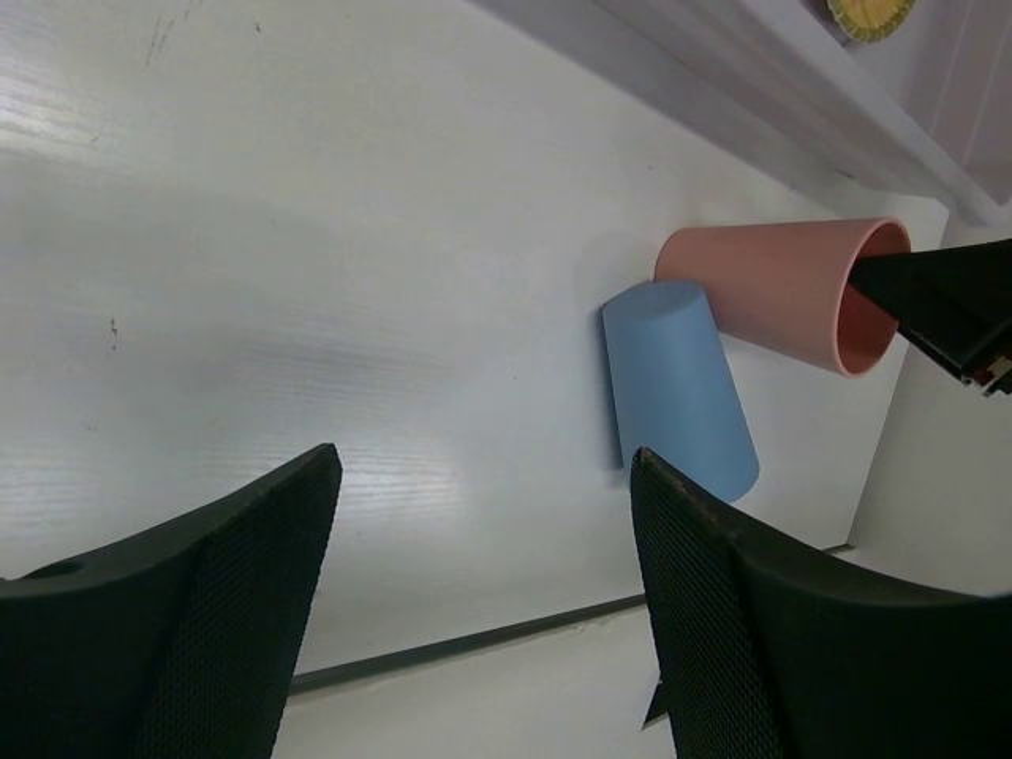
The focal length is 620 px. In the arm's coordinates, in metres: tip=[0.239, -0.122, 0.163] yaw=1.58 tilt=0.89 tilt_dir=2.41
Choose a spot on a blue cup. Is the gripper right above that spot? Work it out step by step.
Blue cup: pixel (672, 386)
Going straight down, the gripper lands at: (264, 349)
Offset right in the picture ≈ 0.210 m
Offset up in the picture ≈ -0.040 m
Picture right, in the arm's axes = (cos(yaw), sin(yaw)) = (cos(1.58), sin(1.58)) = (-0.009, 1.000)
Picture up, in the arm's axes = (-sin(yaw), cos(yaw)) = (-1.000, -0.009)
Move = offset right · picture right + offset up · picture up = 0.210 · (-0.009, 1.000) + (-0.040) · (-1.000, -0.009) = (0.038, 0.210) m
Goal = tip + move = (0.239, -0.122) + (0.038, 0.210) = (0.277, 0.088) m
Distance to move = √(0.038² + 0.210²) = 0.213 m
Lined up (within 0.02 m)? 0.213 ≥ 0.02, so no
